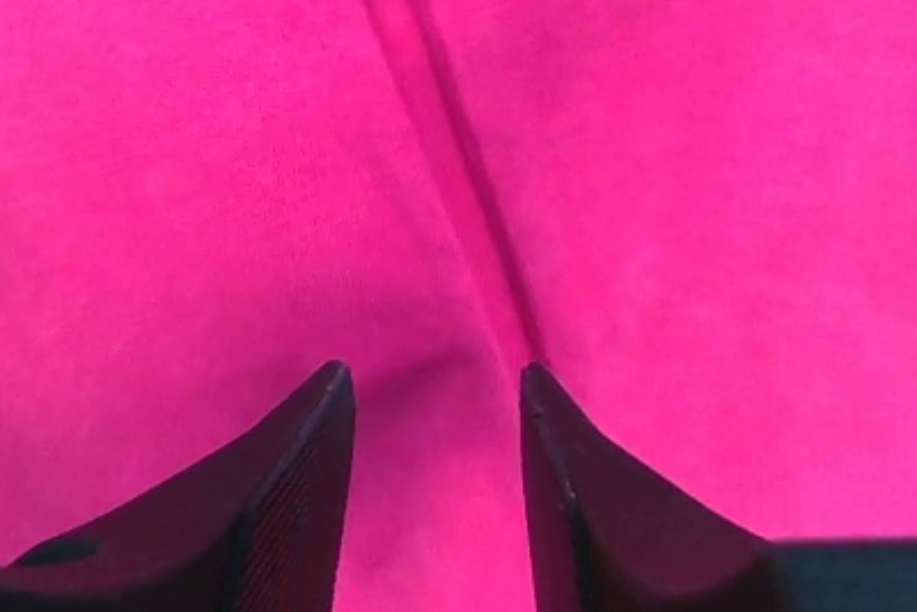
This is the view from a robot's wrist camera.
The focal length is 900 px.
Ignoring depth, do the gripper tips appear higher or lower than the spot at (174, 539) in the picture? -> higher
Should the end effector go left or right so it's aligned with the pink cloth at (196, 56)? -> left
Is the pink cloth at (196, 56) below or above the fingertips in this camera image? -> above
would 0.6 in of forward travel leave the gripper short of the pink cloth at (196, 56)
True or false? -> true
